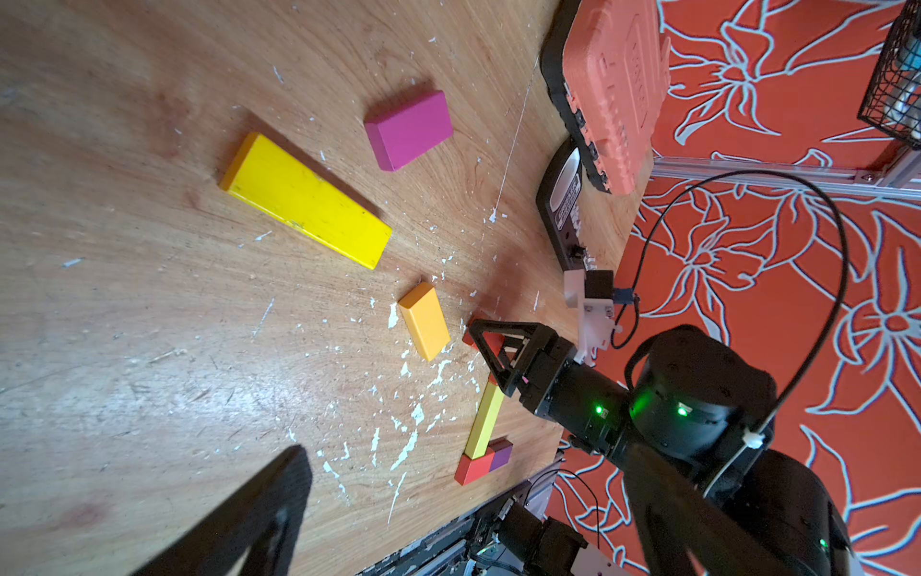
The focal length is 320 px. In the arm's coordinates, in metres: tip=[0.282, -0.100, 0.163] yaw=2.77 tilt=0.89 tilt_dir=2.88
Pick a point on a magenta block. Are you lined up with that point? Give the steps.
Magenta block: pixel (404, 133)
Where the gripper would land if lowered straight down: (263, 309)
Gap right in the image ~ 0.094 m
Gap up in the image ~ 0.086 m
Image right, in the arm's axes = (cos(yaw), sin(yaw)) = (cos(2.77), sin(2.77)) = (-0.932, 0.363)
Image up, in the arm's axes = (-sin(yaw), cos(yaw)) = (-0.363, -0.932)
Move = gap right * image right + gap up * image up = 0.094 * (-0.932, 0.363) + 0.086 * (-0.363, -0.932) = (-0.119, -0.046) m
Target = tip + move = (0.282, -0.100) + (-0.119, -0.046) = (0.163, -0.146) m
Length of the move = sqrt((-0.119)**2 + (-0.046)**2) = 0.128 m
Lined up (within 0.02 m)? 0.128 >= 0.02, so no
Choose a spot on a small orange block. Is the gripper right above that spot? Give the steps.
Small orange block: pixel (471, 469)
Where the gripper would land if lowered straight down: (263, 309)
Gap right in the image ~ 0.172 m
Gap up in the image ~ -0.270 m
Image right, in the arm's axes = (cos(yaw), sin(yaw)) = (cos(2.77), sin(2.77)) = (-0.932, 0.363)
Image up, in the arm's axes = (-sin(yaw), cos(yaw)) = (-0.363, -0.932)
Move = gap right * image right + gap up * image up = 0.172 * (-0.932, 0.363) + (-0.270) * (-0.363, -0.932) = (-0.062, 0.314) m
Target = tip + move = (0.282, -0.100) + (-0.062, 0.314) = (0.220, 0.214) m
Length of the move = sqrt((-0.062)**2 + 0.314**2) = 0.320 m
Lined up (within 0.02 m)? 0.320 >= 0.02, so no
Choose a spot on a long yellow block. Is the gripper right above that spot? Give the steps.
Long yellow block: pixel (487, 414)
Where the gripper would land if lowered straight down: (263, 309)
Gap right in the image ~ 0.203 m
Gap up in the image ~ -0.212 m
Image right, in the arm's axes = (cos(yaw), sin(yaw)) = (cos(2.77), sin(2.77)) = (-0.932, 0.363)
Image up, in the arm's axes = (-sin(yaw), cos(yaw)) = (-0.363, -0.932)
Move = gap right * image right + gap up * image up = 0.203 * (-0.932, 0.363) + (-0.212) * (-0.363, -0.932) = (-0.112, 0.271) m
Target = tip + move = (0.282, -0.100) + (-0.112, 0.271) = (0.170, 0.171) m
Length of the move = sqrt((-0.112)**2 + 0.271**2) = 0.293 m
Lined up (within 0.02 m)? 0.293 >= 0.02, so no
